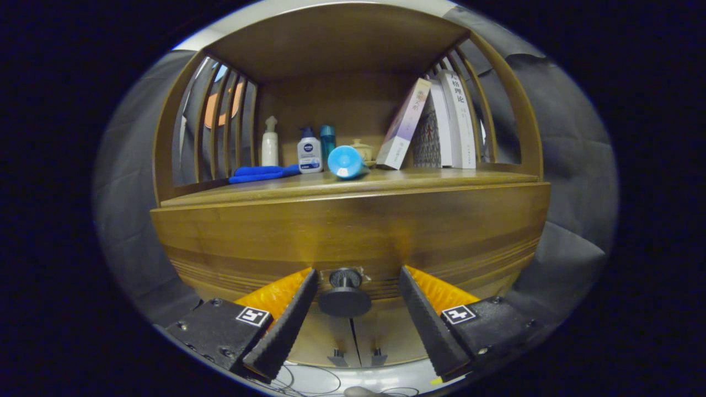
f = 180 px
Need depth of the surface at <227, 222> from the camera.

The surface at <227, 222> sits about 12.8 centimetres away.

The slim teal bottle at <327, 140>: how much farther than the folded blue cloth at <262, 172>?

By about 10.3 centimetres.

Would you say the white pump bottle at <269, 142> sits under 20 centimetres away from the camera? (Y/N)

N

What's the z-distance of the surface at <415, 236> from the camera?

Close to 13.8 centimetres.

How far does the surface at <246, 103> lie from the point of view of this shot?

Close to 35.5 centimetres.

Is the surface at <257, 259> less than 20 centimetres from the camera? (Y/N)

Y

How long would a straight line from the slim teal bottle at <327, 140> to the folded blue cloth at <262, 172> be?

Best guess: 19.2 centimetres.

